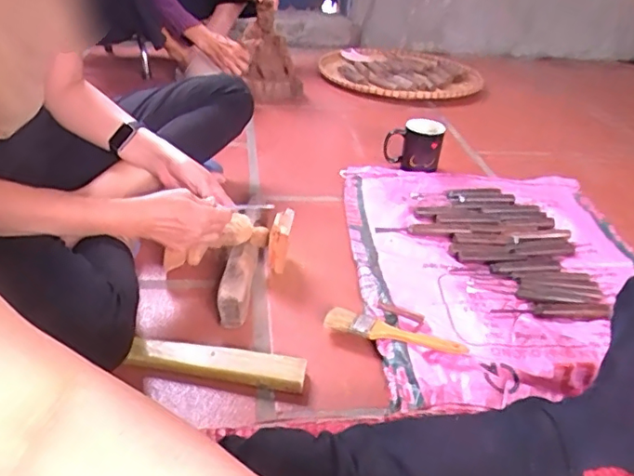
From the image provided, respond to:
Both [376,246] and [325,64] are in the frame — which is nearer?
[376,246]

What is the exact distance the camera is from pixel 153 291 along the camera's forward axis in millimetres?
780

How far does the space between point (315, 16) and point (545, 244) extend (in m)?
1.247

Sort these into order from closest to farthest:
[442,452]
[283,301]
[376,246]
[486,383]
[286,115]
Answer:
[442,452]
[486,383]
[283,301]
[376,246]
[286,115]

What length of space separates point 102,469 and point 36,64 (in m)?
0.605

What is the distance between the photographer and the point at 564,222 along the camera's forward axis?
961 mm

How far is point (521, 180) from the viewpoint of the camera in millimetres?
1126

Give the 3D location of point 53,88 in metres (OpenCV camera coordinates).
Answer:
(-0.396, -0.224, 0.840)

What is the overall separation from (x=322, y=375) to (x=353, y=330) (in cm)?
7.4

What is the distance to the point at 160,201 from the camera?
0.721 metres

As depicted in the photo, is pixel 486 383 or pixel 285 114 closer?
pixel 486 383

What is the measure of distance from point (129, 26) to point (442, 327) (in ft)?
3.495

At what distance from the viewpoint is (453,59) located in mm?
1684

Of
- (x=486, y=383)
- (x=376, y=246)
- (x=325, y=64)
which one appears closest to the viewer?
(x=486, y=383)

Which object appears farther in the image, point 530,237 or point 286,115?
point 286,115

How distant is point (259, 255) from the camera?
2.786ft

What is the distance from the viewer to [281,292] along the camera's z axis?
2.684 ft

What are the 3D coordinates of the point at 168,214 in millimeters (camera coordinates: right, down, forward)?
(-191, -31, 721)

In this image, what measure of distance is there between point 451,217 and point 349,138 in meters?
0.416

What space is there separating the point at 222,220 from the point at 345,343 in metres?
0.230

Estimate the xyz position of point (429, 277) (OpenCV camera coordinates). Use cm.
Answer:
(17.0, 6.0, 84.8)

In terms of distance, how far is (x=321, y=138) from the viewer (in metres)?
1.342

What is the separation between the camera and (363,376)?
0.675 metres
